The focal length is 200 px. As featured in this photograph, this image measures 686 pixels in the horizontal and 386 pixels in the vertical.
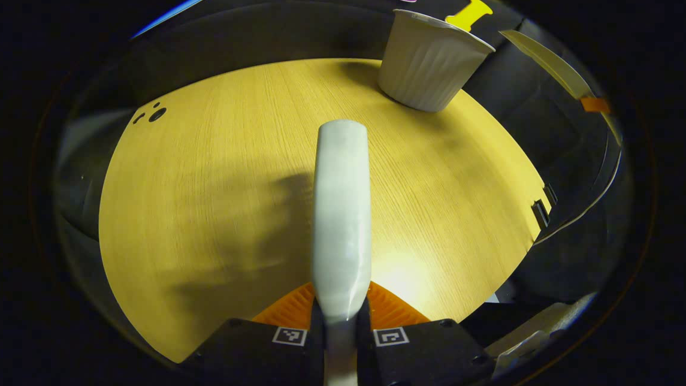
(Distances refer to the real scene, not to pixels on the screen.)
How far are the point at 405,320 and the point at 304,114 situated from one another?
316 millimetres

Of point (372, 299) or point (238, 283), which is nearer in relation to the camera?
point (372, 299)

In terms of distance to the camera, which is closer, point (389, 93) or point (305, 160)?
point (305, 160)

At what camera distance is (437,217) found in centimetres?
23.7

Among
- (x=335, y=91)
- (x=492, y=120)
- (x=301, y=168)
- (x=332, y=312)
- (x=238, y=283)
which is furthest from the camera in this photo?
(x=492, y=120)

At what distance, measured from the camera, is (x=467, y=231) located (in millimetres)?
236

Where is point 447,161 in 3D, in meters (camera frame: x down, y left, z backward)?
(-0.061, -0.180, -0.290)

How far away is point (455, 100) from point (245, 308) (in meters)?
0.666

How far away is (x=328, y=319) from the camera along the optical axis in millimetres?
88

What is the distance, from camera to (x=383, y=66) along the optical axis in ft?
1.020

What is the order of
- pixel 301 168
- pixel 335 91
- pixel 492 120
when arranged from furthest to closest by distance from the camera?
pixel 492 120 > pixel 335 91 > pixel 301 168

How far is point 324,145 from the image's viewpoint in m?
0.133

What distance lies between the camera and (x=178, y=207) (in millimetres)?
179

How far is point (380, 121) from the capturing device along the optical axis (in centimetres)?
30.3

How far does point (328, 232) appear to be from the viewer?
10.6cm

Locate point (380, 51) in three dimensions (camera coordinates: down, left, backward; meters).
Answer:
(-0.470, -0.114, -0.406)

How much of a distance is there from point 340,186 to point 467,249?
23.0 cm

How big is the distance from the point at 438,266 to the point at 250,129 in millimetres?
343

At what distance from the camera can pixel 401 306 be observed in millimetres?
94

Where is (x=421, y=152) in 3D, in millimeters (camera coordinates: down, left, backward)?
(-74, -127, -286)

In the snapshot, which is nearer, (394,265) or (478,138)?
(394,265)

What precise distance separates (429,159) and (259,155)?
0.256 meters

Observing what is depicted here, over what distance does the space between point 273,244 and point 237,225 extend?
0.050 metres
